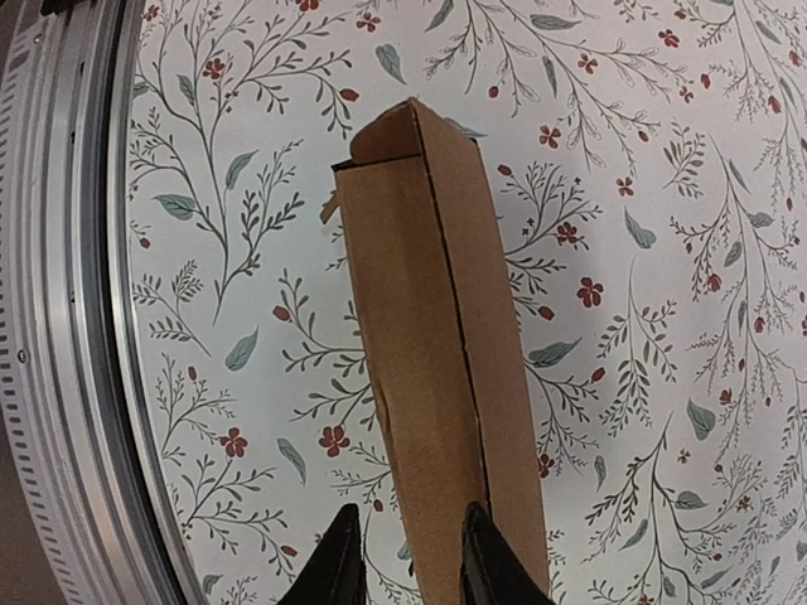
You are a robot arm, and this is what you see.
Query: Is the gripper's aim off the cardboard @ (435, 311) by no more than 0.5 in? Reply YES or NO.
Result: NO
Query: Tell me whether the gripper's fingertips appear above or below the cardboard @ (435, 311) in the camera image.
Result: below
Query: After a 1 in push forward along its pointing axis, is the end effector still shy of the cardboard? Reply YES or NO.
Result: YES
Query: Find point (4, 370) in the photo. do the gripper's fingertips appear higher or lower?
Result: lower
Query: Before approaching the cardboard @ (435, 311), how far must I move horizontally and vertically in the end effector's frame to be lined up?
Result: right by 0.3 in, then up by 1.1 in
